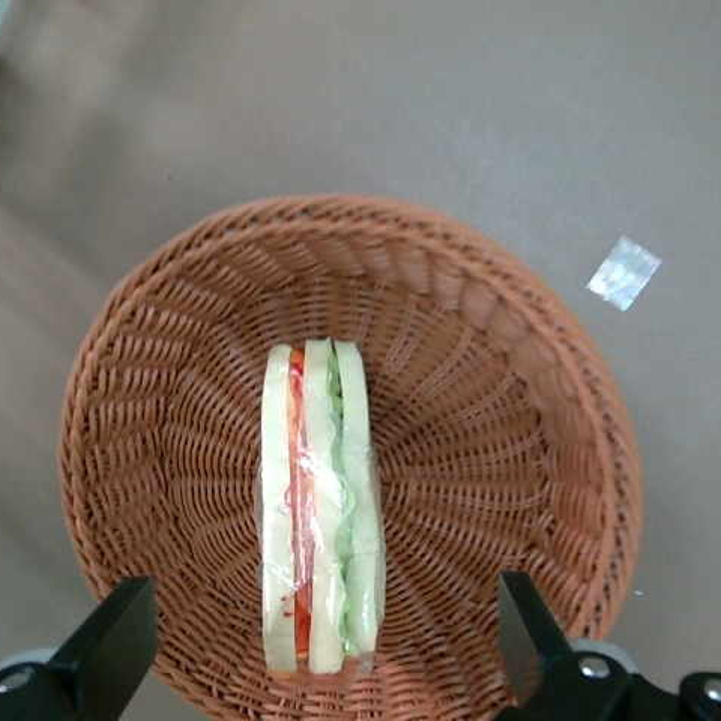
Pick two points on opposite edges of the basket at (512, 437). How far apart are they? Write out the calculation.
Physical span ≈ 28.9 cm
Opposite edges: (60, 458), (636, 458)
Apparent span = 636 − 60 = 576 px
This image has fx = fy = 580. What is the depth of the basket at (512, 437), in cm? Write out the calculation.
Distance = focal length × physical span / apparent span = 580 × 28.9 / 576 = 29.1 cm
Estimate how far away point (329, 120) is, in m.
0.314
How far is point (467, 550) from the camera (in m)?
0.327
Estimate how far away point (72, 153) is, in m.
0.340
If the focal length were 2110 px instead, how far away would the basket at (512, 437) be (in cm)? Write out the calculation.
Distance = focal length × physical span / apparent span = 2110 × 28.9 / 576 = 105.9 cm
